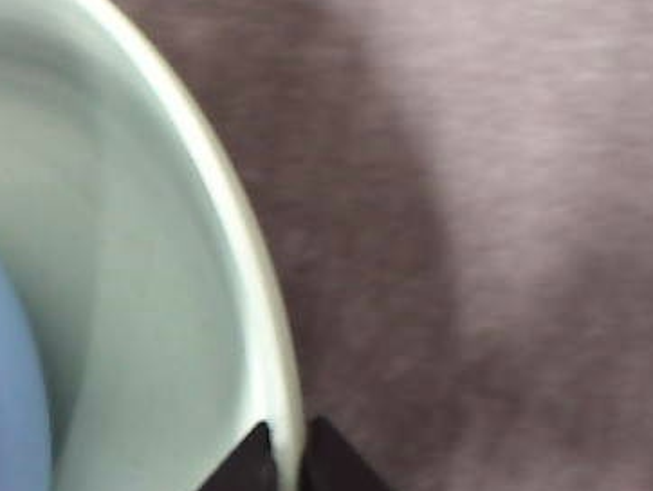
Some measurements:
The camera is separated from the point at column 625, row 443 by 12.3cm.
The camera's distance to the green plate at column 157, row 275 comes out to 16.0cm.
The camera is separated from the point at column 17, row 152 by 17.8cm.
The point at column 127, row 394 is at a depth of 16.3cm.
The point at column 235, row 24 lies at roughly 16.2cm from the camera.
